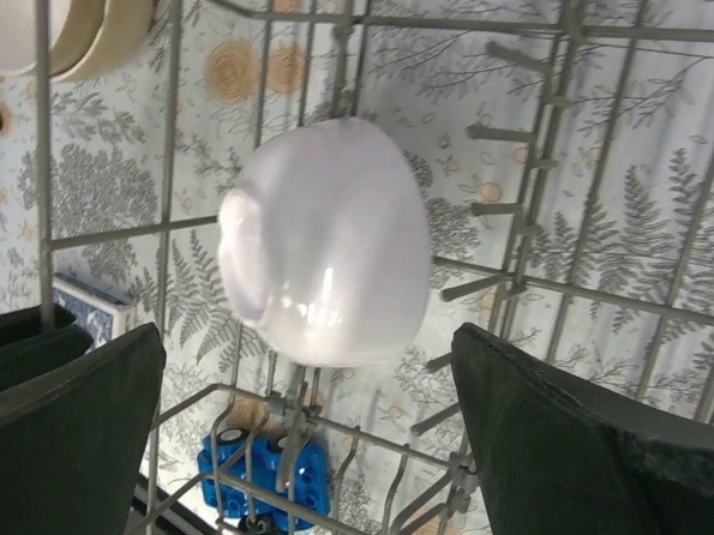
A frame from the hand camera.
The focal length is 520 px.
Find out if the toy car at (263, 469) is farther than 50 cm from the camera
No.
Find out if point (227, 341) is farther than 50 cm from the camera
No.
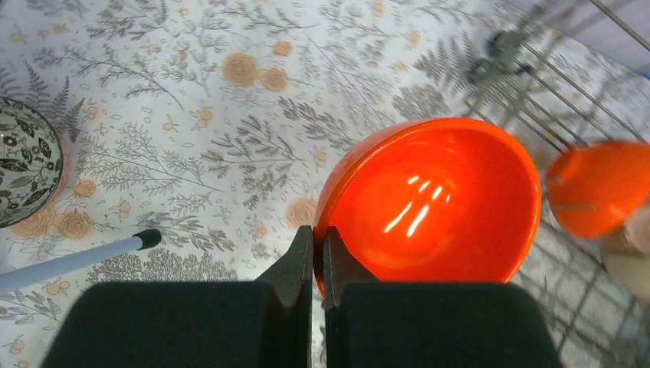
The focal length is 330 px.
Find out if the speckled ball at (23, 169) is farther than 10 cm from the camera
Yes.
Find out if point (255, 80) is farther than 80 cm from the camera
No.
